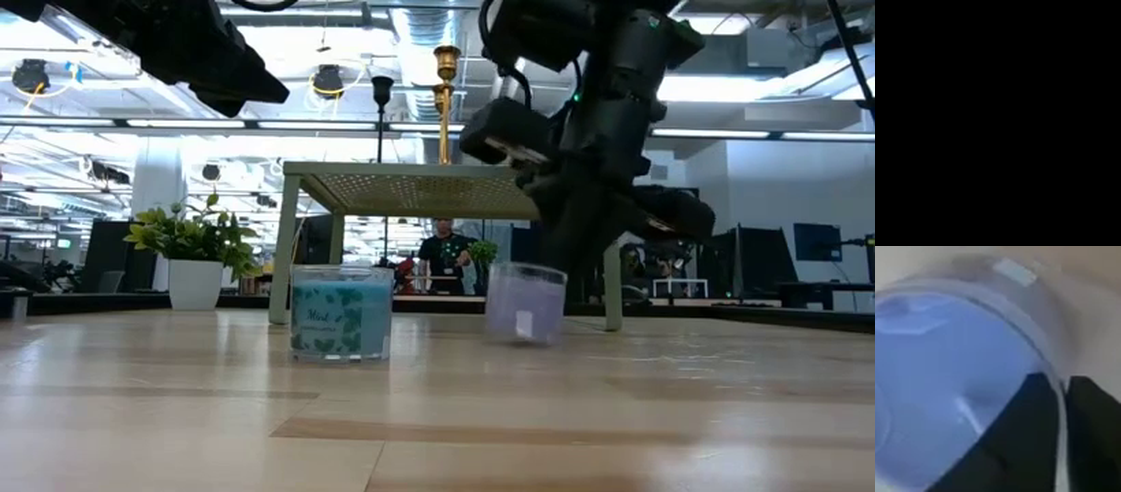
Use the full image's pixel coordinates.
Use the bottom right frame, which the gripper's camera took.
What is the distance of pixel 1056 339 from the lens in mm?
131

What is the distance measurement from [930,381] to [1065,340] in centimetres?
3.4

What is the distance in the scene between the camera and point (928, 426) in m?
0.127

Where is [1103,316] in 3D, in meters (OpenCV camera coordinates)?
(0.025, -0.013, 0.132)

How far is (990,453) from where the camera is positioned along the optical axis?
0.240 feet

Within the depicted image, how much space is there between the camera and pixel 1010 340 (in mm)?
121

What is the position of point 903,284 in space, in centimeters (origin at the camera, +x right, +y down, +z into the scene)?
(-2.3, -2.1, 13.5)

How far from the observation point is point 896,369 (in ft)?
0.413

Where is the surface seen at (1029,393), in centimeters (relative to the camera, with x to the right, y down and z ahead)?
(0.5, 0.4, 9.4)

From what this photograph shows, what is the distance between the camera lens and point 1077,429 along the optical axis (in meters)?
0.086

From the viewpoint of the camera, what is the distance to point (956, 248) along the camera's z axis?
138 mm

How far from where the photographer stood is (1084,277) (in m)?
0.130

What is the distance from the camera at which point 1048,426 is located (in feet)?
0.269
